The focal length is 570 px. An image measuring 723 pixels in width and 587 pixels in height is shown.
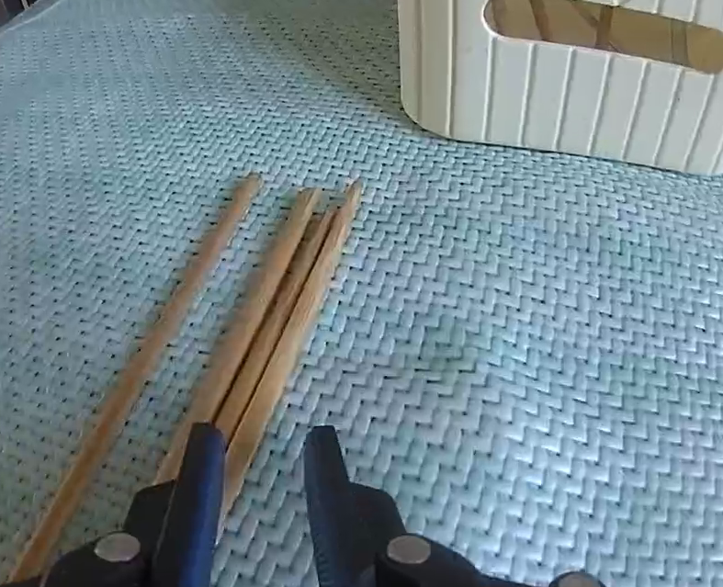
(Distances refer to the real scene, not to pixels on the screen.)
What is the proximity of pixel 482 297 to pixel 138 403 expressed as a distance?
10.8 cm

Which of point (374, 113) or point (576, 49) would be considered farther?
point (374, 113)

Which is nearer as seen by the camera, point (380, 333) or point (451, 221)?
point (380, 333)

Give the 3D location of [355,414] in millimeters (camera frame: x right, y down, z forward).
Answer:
(-1, 32, 148)

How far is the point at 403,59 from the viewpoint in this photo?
0.701 ft

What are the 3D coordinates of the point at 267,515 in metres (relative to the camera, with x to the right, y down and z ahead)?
(-0.022, 0.055, 0.130)

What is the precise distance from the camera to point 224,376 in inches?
6.10

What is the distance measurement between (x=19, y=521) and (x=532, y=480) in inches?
5.42

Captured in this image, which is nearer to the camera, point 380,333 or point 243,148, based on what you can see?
point 380,333

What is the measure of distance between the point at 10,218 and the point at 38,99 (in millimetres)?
111

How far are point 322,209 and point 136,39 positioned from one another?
0.210 meters

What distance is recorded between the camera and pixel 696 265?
0.178 metres

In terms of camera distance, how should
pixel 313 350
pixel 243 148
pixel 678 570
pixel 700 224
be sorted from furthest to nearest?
pixel 243 148
pixel 700 224
pixel 313 350
pixel 678 570

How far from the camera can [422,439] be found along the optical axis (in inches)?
5.59

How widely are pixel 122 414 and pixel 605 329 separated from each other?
0.147 metres

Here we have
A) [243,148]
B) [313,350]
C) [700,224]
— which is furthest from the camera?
[243,148]

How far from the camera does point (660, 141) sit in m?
0.202

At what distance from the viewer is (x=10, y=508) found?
0.127m

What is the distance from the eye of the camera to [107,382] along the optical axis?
15.6 centimetres

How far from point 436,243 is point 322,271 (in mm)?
39

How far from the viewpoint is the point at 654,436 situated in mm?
140

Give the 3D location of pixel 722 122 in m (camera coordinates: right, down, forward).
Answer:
(0.149, -0.066, 0.187)

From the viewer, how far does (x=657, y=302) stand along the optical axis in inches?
6.74
